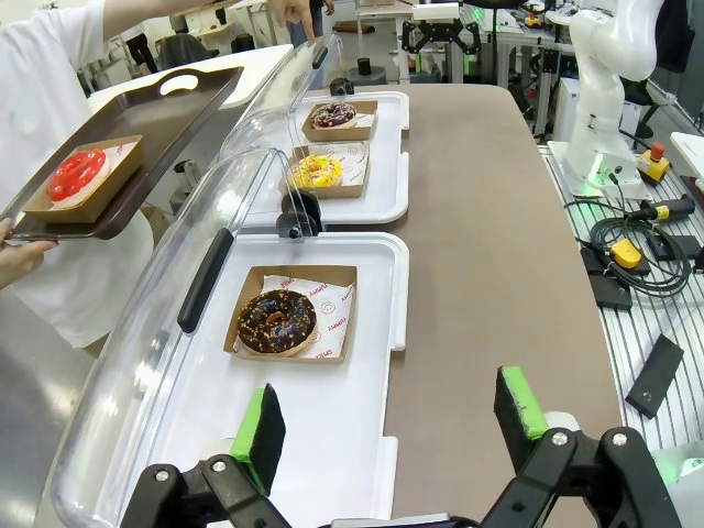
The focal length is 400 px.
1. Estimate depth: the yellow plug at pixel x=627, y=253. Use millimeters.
Roughly 628mm.
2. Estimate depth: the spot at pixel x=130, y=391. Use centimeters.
Roughly 26.8cm.
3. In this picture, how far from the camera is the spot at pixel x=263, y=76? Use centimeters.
Roughly 120.4cm.
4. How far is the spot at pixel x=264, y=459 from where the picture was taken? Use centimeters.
Roughly 10.4cm.
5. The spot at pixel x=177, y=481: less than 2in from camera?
No.
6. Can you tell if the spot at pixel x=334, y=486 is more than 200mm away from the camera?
Yes.
